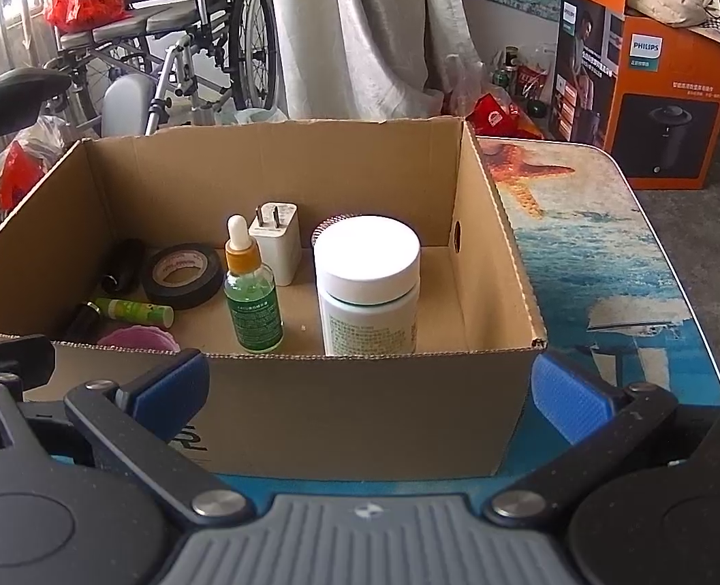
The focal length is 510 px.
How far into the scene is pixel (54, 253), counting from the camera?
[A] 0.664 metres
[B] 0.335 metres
B
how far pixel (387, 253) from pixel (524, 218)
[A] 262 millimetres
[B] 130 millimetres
A
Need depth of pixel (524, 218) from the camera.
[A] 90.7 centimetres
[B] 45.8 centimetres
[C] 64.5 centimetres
B
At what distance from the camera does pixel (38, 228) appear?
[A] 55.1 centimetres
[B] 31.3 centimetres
B
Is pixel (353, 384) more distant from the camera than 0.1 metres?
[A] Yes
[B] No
A
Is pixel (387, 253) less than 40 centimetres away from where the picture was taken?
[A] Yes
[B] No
A
